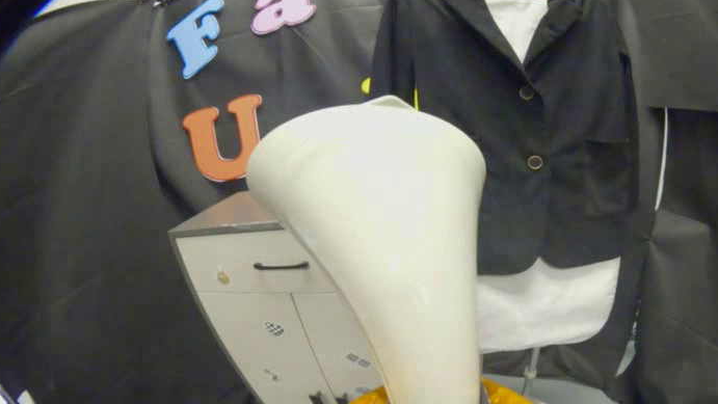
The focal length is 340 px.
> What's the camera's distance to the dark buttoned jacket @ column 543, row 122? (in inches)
17.6 in, roughly.
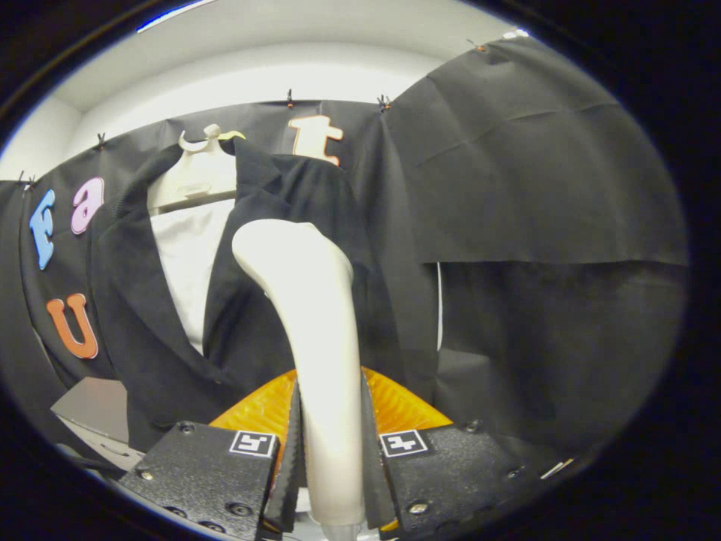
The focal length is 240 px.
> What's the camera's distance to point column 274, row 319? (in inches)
9.4 in, roughly.
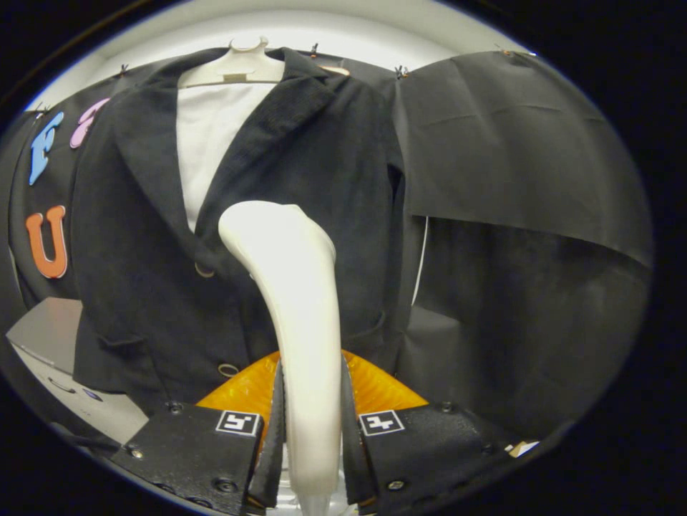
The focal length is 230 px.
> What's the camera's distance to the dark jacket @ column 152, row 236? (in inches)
5.7 in, roughly.
